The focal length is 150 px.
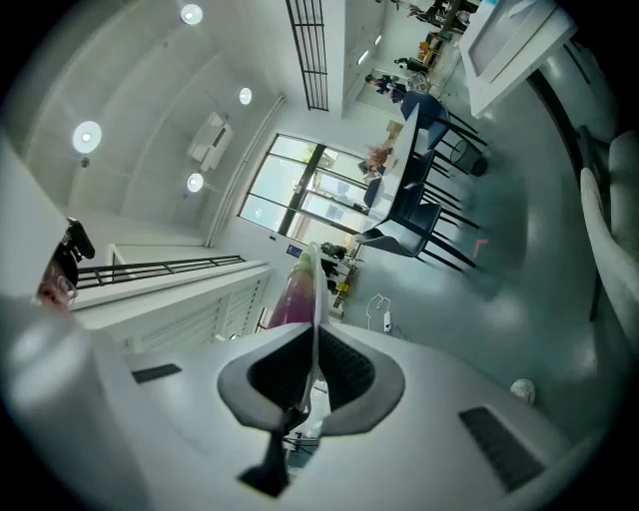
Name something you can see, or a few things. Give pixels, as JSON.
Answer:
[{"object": "plate", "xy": [315, 300]}, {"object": "eggplant", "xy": [291, 298]}]

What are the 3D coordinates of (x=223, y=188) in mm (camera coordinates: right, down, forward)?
(-3226, -2186, 4420)

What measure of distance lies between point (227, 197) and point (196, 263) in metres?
2.66

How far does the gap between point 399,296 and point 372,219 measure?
1070mm

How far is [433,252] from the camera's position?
127.6cm

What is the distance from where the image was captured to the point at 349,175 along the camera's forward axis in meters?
4.83

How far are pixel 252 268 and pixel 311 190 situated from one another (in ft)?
10.48

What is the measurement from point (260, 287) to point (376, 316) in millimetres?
3958

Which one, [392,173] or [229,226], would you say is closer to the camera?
[392,173]

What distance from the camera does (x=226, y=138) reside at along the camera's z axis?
371.2 centimetres

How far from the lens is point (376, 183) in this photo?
154.5 centimetres

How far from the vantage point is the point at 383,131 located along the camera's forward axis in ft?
14.13

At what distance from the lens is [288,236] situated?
503.9 centimetres

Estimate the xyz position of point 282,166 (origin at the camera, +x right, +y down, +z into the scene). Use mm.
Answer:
(-1330, -3181, 5054)

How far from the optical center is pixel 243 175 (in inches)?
187.62

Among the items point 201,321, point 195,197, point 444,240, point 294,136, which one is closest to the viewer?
point 444,240

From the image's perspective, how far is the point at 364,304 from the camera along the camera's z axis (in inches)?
105.74

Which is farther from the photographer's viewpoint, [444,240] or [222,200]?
[222,200]
